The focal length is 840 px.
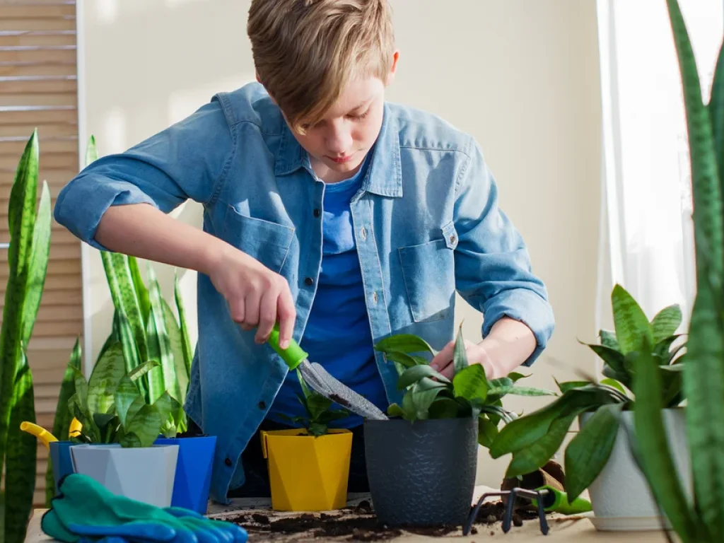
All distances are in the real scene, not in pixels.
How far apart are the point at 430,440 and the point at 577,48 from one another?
1973 mm

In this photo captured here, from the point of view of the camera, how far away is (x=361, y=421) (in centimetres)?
123

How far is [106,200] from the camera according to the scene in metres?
1.11

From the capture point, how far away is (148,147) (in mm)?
1238

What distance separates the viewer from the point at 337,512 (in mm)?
933

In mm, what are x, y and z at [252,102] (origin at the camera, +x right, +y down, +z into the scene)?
(-175, -270, 1343)

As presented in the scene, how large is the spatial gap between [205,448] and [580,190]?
1.81 meters

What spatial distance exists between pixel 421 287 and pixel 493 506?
46cm

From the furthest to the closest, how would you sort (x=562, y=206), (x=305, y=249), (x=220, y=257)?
(x=562, y=206), (x=305, y=249), (x=220, y=257)

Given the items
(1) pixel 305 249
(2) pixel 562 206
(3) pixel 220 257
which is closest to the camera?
(3) pixel 220 257

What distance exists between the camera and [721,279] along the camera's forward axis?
1.44 ft

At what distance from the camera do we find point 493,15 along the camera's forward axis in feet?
8.28

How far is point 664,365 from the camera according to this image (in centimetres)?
75

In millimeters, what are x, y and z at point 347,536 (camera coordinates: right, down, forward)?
(-13, 239, 763)

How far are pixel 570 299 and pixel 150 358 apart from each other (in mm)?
1212

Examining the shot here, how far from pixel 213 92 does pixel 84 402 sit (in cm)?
168

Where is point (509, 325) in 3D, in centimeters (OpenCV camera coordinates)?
(19, 7, 109)

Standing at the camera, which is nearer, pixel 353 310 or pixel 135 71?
pixel 353 310

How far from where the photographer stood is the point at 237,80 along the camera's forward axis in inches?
99.6

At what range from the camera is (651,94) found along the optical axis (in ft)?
6.29

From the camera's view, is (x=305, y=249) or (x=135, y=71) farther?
(x=135, y=71)

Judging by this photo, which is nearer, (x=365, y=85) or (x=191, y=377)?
(x=365, y=85)

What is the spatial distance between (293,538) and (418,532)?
0.37 feet
